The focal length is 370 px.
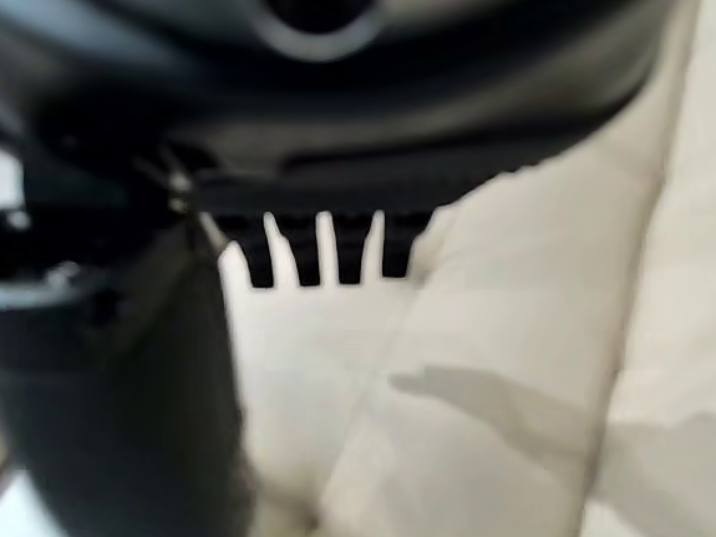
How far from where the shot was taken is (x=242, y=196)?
7.0cm

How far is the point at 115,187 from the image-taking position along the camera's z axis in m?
0.061

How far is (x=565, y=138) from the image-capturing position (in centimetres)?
6.3

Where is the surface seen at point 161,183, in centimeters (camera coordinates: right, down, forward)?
(-3.5, -1.5, 6.5)

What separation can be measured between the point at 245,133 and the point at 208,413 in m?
0.065

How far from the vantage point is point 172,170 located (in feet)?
0.204

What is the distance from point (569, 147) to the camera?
2.58 inches

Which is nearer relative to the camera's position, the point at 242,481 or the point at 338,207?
the point at 338,207

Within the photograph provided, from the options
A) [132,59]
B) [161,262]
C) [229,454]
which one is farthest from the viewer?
[229,454]

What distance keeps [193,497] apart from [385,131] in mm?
95

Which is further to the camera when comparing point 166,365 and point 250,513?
point 250,513

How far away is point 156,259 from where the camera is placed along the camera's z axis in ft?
0.220

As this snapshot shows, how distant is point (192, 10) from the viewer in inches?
1.67

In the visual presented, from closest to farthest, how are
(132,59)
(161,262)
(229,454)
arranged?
(132,59) → (161,262) → (229,454)

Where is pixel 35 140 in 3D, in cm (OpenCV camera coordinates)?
(-4.7, -1.9, 5.4)

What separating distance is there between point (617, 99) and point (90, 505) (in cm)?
12.5

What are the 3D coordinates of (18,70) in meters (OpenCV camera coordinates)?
(-0.043, -0.025, 0.047)

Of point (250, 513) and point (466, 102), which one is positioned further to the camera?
point (250, 513)

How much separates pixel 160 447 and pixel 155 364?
21 millimetres

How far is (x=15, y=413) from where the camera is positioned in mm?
62

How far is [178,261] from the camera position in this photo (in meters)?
0.072

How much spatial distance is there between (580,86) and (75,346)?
0.087m

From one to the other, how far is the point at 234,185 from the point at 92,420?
0.164 feet
